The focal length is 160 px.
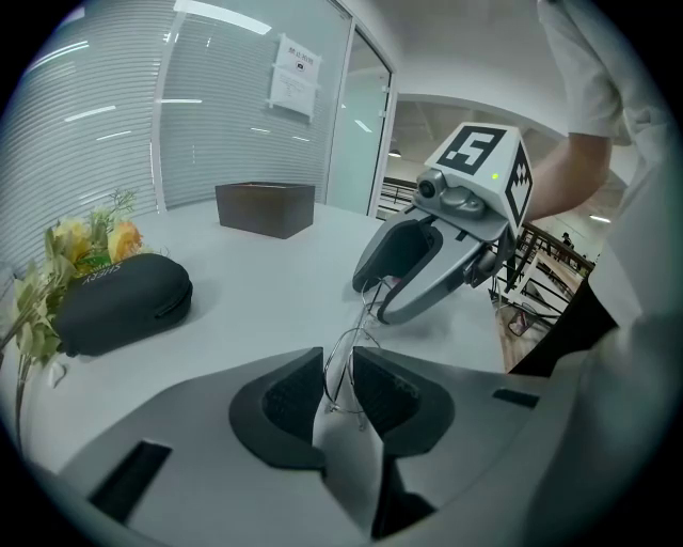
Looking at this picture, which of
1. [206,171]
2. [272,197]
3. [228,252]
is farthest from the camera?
[206,171]

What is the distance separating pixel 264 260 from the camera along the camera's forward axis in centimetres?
23.1

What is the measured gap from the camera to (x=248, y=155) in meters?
0.664

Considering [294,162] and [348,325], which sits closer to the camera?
[348,325]

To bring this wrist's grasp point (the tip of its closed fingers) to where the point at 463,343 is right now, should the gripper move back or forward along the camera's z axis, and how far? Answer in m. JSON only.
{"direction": "forward", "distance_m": 0.031}

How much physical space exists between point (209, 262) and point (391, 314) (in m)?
0.259

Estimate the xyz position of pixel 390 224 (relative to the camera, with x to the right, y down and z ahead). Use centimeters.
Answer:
(5.5, -5.1, 17.1)

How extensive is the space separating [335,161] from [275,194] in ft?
4.024

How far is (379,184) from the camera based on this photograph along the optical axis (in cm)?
201.3

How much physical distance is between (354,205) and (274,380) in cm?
203.1

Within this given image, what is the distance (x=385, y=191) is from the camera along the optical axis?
293.3 cm

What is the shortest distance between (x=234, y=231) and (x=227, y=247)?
86 millimetres

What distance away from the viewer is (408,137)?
3299mm

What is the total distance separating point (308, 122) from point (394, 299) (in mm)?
1261

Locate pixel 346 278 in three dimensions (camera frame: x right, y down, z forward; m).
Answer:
(0.007, 0.011, 0.221)

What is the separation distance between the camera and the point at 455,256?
10.5 cm

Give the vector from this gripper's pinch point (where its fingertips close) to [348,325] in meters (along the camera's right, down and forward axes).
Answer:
(-0.001, 0.000, 0.043)

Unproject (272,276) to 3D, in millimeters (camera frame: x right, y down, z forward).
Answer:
(-90, 8, 202)

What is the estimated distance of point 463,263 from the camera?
10.1 cm

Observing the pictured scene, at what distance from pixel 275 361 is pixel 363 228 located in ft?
1.344

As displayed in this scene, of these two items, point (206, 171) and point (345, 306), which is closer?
point (345, 306)

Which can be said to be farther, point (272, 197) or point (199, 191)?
point (199, 191)

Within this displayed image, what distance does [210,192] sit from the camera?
23.61 inches

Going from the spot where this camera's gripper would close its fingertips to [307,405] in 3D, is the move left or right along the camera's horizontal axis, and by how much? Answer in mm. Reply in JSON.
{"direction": "left", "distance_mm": 28}

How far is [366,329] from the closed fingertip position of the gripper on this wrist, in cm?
4.4

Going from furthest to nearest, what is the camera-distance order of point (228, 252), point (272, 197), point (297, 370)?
point (272, 197) → point (228, 252) → point (297, 370)

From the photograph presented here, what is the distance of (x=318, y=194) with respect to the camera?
1.240 meters
